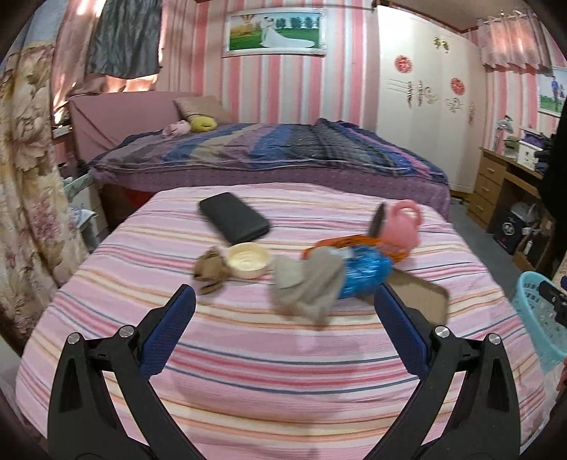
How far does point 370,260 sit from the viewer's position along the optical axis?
9.35 inches

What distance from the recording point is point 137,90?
1.467 meters

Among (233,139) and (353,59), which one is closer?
(233,139)

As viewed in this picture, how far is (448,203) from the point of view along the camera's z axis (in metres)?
0.834

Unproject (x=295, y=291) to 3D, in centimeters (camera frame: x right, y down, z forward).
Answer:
(1.2, 6.9, 22.3)

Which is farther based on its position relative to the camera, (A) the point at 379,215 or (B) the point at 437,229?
(B) the point at 437,229

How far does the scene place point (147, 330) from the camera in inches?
2.51

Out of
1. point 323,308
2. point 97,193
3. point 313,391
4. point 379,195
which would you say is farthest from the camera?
point 97,193

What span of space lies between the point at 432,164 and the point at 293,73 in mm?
2207

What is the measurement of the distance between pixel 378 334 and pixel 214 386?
170mm

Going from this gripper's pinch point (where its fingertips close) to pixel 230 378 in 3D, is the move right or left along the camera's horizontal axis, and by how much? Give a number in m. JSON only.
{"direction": "left", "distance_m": 0.046}

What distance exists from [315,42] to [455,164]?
230.5 cm

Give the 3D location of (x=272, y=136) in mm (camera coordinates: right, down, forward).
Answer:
(-67, -528, 1237)

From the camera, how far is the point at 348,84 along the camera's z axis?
7.485 feet

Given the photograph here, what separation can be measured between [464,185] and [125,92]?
379.6 cm

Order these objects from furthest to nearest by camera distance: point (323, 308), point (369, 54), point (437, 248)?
point (369, 54)
point (437, 248)
point (323, 308)

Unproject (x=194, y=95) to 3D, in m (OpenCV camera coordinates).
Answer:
(-1.213, -1.769, 2.438)

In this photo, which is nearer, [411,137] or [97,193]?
[97,193]

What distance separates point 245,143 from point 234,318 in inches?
38.46

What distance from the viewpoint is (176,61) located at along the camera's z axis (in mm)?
1914

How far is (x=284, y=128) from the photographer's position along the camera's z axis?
175.4 cm

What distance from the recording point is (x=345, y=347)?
0.610 feet

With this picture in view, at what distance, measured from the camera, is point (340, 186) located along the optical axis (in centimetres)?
89.8

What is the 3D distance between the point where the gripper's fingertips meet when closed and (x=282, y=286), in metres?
0.106

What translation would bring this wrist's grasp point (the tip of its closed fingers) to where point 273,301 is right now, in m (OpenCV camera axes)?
(-0.012, 0.052, 0.110)

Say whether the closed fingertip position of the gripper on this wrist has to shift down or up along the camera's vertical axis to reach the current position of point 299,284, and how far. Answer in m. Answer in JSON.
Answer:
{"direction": "down", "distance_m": 0.028}

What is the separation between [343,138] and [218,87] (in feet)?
6.929
